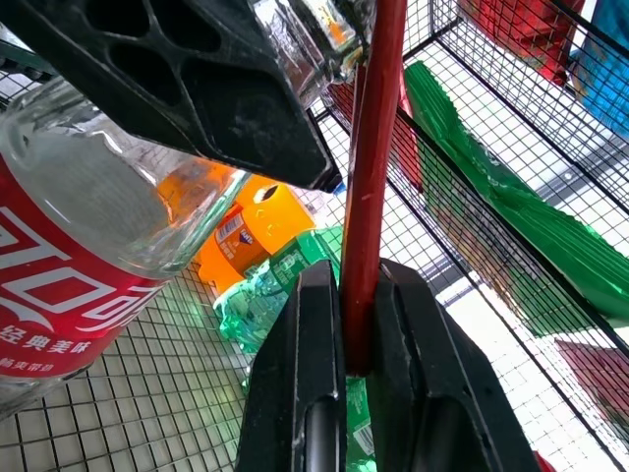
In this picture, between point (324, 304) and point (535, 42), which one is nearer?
point (324, 304)

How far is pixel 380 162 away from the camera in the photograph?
0.07 metres

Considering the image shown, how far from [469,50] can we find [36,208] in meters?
0.52

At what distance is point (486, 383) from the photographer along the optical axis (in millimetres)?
61

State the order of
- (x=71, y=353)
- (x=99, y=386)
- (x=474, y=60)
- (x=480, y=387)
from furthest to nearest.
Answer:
(x=474, y=60) → (x=99, y=386) → (x=71, y=353) → (x=480, y=387)

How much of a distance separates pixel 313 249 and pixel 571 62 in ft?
0.94

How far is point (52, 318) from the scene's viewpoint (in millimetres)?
90

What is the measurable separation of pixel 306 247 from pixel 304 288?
11.20 inches

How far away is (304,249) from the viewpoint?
36.2 cm

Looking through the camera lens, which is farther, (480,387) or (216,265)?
(216,265)

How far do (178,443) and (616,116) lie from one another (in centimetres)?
41.9

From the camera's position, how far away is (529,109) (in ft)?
1.43

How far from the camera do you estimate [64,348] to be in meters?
0.10

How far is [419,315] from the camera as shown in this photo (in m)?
0.07

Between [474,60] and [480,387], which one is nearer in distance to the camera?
[480,387]

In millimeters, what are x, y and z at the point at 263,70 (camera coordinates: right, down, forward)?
(-7, -26, 61)

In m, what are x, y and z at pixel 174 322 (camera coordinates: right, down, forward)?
(-0.112, 0.072, 0.316)

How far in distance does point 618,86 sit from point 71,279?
0.38m

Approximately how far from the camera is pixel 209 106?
0.06 metres

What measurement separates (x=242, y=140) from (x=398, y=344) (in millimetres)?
44

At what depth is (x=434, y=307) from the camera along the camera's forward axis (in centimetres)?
7.4

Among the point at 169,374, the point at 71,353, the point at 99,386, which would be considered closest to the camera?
the point at 71,353

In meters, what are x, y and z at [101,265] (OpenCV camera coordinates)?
(-0.047, 0.007, 0.086)
